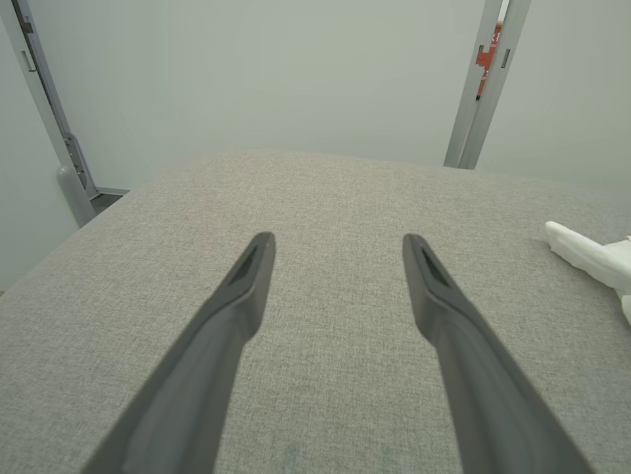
Between the surface at <178, 297> and the surface at <383, 457>, the object deeper in the scene is the surface at <178, 297>.
From the viewpoint of this photo, the surface at <163, 252> is 280 mm away.
From where the picture was taken, the surface at <539, 336> is about 211 mm away.
The camera is separated from the surface at <106, 336> by 216 mm.
The surface at <238, 93> sits 724 mm from the camera.
From the viewpoint of this photo, the surface at <22, 410> is 181 mm away.
In the real scene, the surface at <22, 410> and the surface at <539, 336> are separated by 321 mm, point to point.
